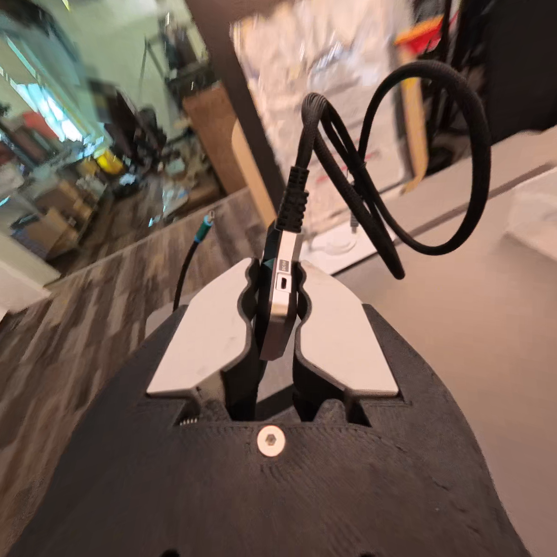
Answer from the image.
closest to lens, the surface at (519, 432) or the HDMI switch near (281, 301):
The HDMI switch near (281, 301)
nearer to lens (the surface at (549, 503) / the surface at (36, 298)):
The surface at (549, 503)
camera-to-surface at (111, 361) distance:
1577 millimeters
